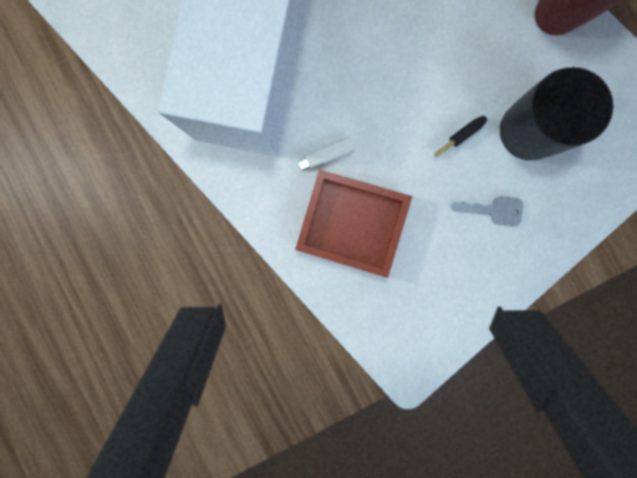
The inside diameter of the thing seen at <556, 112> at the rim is 2.0 inches.
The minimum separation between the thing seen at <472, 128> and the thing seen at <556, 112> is 0.5 inches.
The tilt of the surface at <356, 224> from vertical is 90 deg.
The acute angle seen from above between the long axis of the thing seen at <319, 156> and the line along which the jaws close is 23 deg.
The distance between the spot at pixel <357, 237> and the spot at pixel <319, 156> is 2.9 inches.
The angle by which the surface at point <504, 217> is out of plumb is 89 deg.
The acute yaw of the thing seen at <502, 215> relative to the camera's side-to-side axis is 6 deg.
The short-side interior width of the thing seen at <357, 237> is 2.2 inches.
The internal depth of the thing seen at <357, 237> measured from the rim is 0.3 inches.
